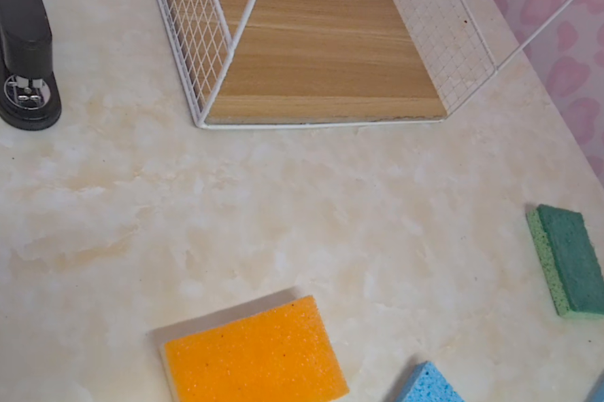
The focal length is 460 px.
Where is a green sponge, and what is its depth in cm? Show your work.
Pixel: (579, 294)
Endpoints: (548, 206), (589, 317)
Span in the image = √((589 − 548)² + (317 − 206)²) = 118 px
Actual span ≈ 11.8 cm
Distance from the camera = focal length × actual span / span in the image = 460 × 11.8 / 118 = 46.0 cm
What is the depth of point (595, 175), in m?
0.620
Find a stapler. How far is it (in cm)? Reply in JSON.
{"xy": [13, 13], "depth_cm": 27.8}
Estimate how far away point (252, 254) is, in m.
0.353
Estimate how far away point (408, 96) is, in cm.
49.0
